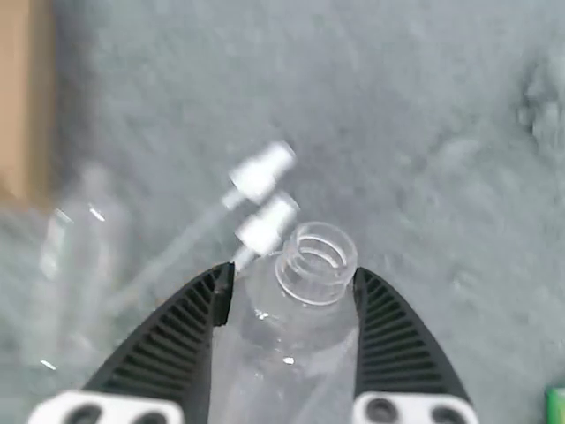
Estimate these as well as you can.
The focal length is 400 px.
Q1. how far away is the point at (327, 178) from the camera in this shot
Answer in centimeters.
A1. Roughly 29 cm.

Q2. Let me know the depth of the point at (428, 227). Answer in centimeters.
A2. Around 31 cm.

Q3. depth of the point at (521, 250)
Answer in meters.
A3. That's 0.32 m.

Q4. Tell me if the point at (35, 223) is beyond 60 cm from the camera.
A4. no

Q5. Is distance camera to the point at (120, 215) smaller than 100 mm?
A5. no

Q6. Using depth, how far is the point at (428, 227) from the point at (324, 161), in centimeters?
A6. Best guess: 10 cm.

